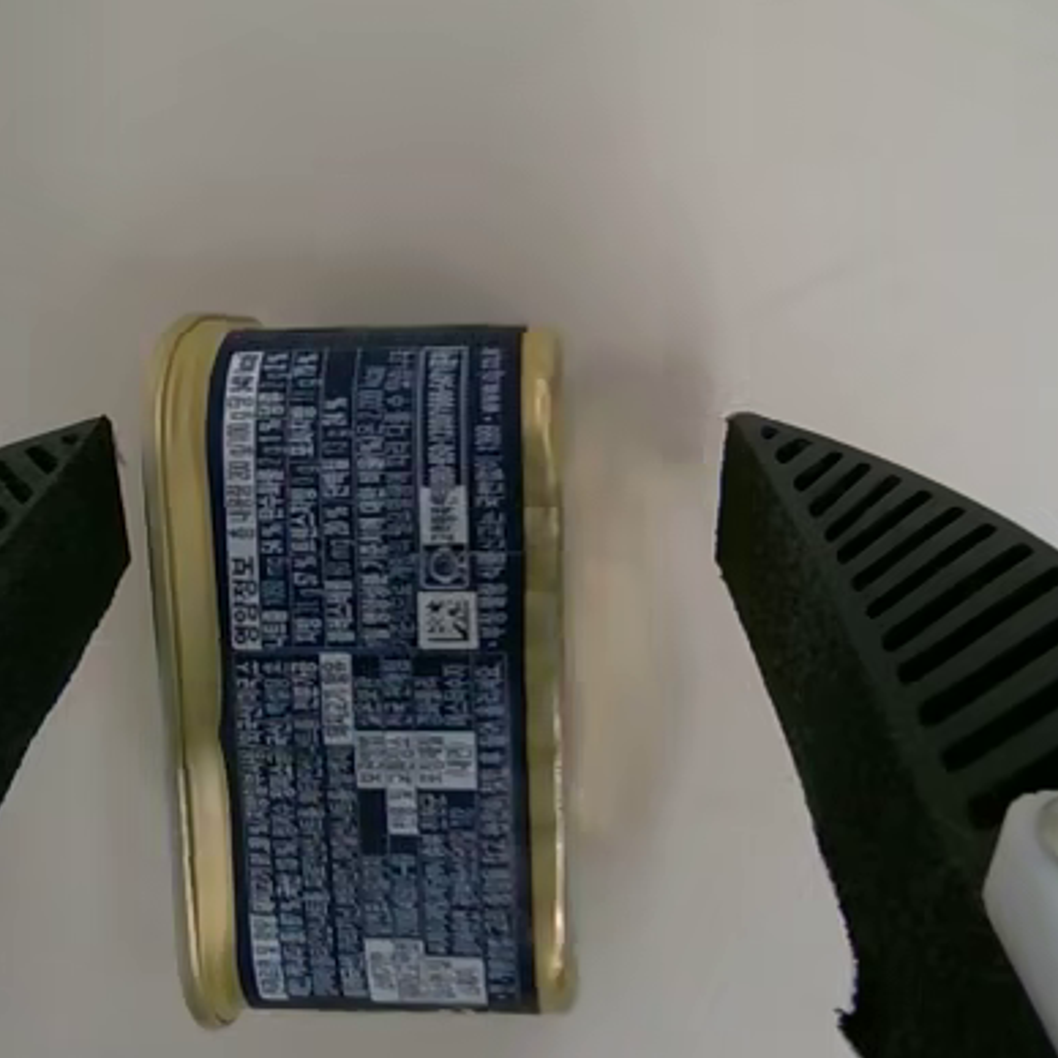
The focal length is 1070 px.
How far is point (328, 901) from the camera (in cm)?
14.1
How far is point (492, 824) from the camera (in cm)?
13.9
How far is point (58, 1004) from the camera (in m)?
0.22
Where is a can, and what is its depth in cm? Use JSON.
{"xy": [353, 484], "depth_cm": 13.7}
